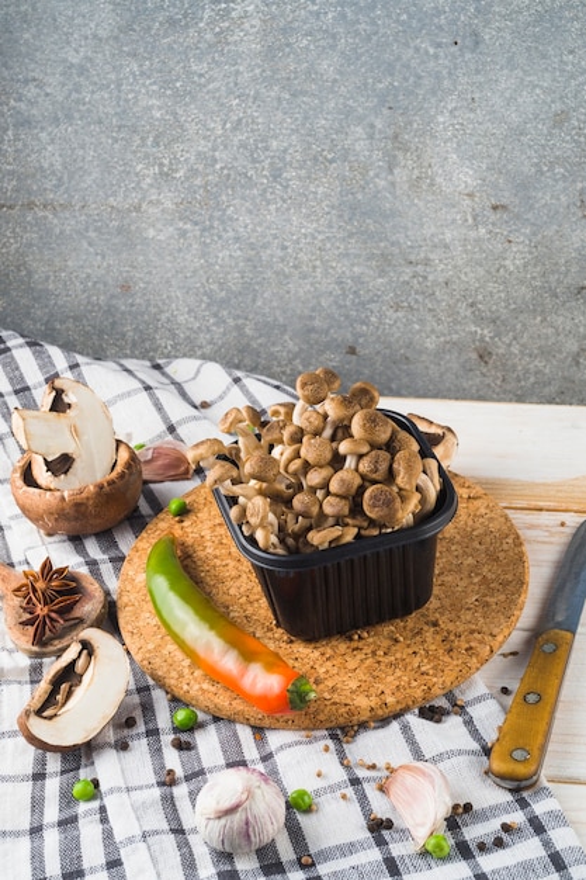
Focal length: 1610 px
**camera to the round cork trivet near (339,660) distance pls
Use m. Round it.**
0.74 m

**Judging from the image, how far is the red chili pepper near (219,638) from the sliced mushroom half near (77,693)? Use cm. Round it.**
7 cm

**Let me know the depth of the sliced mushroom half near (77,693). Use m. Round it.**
0.71 m

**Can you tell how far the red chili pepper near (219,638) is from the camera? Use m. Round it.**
0.74 m

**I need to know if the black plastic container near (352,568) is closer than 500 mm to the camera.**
No

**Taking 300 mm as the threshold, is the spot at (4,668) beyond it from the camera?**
Yes

